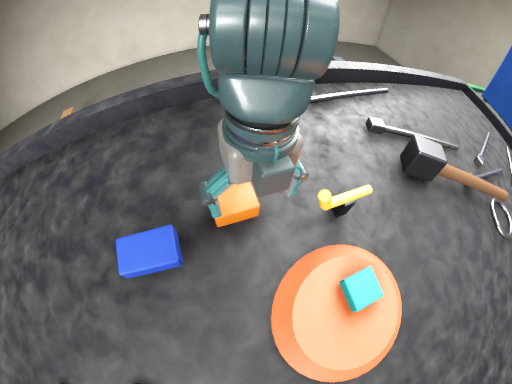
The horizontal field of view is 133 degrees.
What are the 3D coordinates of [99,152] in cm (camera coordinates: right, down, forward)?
(-36.1, -9.1, 41.5)

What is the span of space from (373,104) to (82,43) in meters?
3.244

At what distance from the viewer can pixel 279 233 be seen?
343 mm

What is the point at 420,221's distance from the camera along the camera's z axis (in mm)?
363

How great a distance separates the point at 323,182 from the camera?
0.398 meters

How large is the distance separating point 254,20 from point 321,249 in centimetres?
31.1

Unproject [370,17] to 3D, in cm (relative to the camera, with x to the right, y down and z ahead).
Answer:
(200.2, -305.2, 263.2)

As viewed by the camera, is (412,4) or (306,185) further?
(412,4)

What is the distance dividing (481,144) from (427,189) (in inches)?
22.53

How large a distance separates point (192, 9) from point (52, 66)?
80.83 inches

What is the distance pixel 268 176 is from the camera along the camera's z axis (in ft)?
0.583

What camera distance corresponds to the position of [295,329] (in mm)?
244

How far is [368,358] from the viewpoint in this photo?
0.713 ft

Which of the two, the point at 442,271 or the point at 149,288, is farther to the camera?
the point at 442,271

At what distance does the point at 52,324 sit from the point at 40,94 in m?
3.634

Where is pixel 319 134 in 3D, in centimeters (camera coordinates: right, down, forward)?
(14.1, -12.7, 46.4)

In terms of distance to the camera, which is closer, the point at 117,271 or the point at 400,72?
the point at 117,271

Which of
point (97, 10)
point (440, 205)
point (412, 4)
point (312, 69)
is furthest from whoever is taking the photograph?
point (412, 4)

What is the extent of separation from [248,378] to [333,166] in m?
0.398

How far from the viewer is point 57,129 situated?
1.258 feet

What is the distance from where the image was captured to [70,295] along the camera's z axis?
0.839 feet

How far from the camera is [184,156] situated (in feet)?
1.359

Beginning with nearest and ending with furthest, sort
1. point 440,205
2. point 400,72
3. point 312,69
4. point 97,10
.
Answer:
point 312,69
point 440,205
point 400,72
point 97,10
